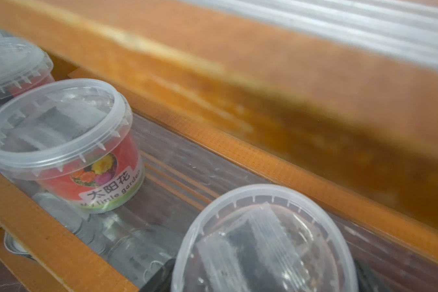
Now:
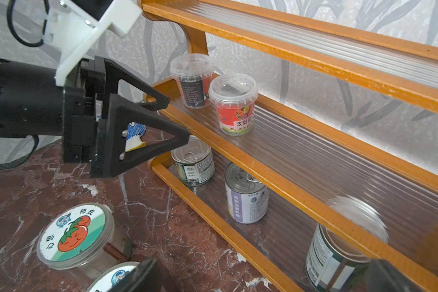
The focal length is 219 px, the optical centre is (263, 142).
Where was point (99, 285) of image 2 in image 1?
out of view
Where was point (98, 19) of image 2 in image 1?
moved
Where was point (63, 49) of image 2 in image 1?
out of view
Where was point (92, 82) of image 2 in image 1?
out of view
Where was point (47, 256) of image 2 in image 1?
out of view
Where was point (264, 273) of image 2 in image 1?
out of view
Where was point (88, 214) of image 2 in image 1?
out of view
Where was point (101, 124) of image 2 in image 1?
moved
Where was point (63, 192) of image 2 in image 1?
out of view
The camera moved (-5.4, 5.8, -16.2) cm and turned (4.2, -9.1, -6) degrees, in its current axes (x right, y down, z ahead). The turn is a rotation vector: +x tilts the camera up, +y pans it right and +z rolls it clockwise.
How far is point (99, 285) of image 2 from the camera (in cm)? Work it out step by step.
Match in image 1: out of view, so can't triangulate
Depth by eye ≈ 25.4 cm
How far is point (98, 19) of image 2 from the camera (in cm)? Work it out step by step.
Match in image 1: it moved, so can't triangulate
Depth by eye ≈ 18.0 cm
